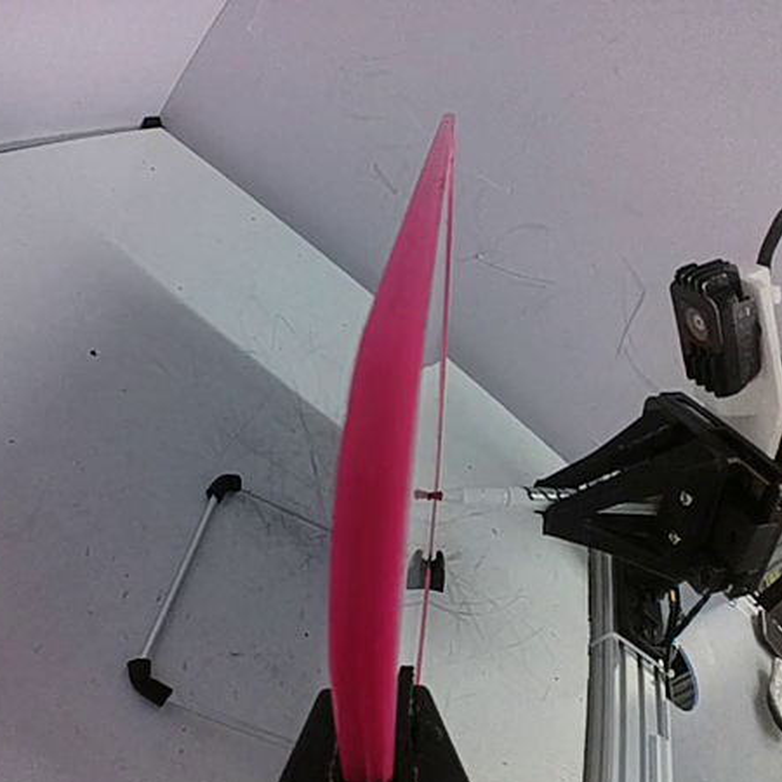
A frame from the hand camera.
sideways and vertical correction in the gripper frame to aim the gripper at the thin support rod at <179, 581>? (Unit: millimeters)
Go 110 millimeters left and 130 millimeters down.
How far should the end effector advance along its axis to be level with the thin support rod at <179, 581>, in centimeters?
That'd be 17.0 centimeters.
